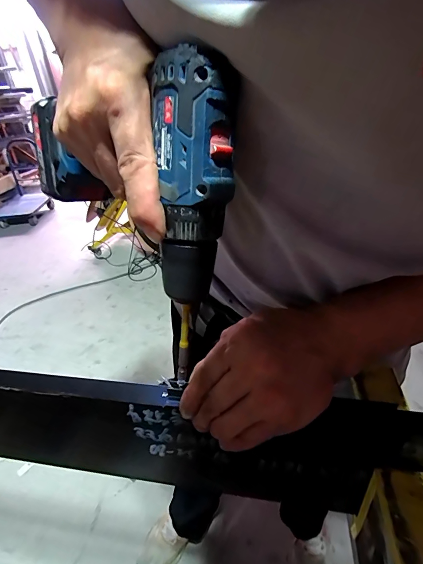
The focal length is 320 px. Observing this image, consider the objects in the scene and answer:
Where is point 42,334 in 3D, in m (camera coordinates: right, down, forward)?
(-0.975, 0.301, 1.866)

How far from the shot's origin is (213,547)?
37.89 inches

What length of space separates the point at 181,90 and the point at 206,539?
1.20 m

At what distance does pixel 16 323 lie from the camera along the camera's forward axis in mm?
1985

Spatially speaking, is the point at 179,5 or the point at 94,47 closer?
the point at 179,5

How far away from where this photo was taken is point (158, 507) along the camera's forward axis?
3.422 ft

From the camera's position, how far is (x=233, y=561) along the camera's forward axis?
0.93 metres

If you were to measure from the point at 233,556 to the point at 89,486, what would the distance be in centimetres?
52.8

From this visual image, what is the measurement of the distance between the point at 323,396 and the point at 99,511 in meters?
1.14

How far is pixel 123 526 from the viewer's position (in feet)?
3.32

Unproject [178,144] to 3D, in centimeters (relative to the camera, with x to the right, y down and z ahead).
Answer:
(-1.9, -8.0, 18.8)

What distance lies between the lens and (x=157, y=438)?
11.65 inches

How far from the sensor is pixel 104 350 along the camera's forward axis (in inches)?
66.73

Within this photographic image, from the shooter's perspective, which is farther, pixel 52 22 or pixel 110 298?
pixel 110 298

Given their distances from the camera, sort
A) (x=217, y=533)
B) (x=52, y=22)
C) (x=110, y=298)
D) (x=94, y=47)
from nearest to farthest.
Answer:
(x=94, y=47)
(x=52, y=22)
(x=217, y=533)
(x=110, y=298)

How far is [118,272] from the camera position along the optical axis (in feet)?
7.80

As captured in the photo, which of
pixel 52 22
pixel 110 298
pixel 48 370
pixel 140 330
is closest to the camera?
pixel 52 22

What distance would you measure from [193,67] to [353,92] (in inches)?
3.70

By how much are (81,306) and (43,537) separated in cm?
127.4

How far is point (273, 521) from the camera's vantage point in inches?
39.66

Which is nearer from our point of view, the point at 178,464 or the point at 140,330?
the point at 178,464

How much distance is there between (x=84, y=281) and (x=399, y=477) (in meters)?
2.38

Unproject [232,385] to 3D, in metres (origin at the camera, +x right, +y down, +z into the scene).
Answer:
(0.014, 0.071, 0.222)
